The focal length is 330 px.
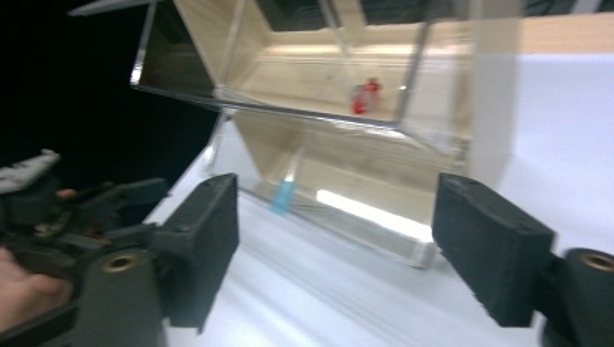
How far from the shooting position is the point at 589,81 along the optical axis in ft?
1.050

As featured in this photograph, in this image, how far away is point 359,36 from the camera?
0.289m

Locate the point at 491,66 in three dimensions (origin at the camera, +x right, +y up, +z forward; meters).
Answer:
(0.110, 0.064, 0.193)

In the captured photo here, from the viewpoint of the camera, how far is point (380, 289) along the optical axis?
293 millimetres

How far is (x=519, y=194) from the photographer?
288 mm

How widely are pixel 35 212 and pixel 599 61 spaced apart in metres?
0.546

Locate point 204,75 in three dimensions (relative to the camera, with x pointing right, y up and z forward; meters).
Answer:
(-0.109, 0.105, 0.345)

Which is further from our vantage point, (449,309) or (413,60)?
(449,309)

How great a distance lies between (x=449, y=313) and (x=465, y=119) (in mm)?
161

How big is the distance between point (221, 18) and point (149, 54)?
8.9 cm

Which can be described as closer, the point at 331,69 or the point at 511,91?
the point at 511,91

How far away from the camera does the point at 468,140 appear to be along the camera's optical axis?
196 mm

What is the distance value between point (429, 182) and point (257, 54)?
23.5 cm

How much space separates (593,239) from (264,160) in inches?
13.01

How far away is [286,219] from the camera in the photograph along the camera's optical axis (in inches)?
15.26

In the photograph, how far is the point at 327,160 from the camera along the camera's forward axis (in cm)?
40.6

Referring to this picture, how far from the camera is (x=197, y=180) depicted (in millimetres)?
503

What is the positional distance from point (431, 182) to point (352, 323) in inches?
6.15

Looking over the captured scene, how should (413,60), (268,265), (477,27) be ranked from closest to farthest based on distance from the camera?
(413,60) < (477,27) < (268,265)

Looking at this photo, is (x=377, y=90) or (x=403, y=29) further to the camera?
(x=403, y=29)

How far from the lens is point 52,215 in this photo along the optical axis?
291 millimetres

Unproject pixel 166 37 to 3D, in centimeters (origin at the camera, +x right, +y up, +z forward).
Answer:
(-13.4, 12.9, 30.7)

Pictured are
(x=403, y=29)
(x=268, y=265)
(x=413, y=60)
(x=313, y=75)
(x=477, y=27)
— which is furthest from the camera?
(x=268, y=265)
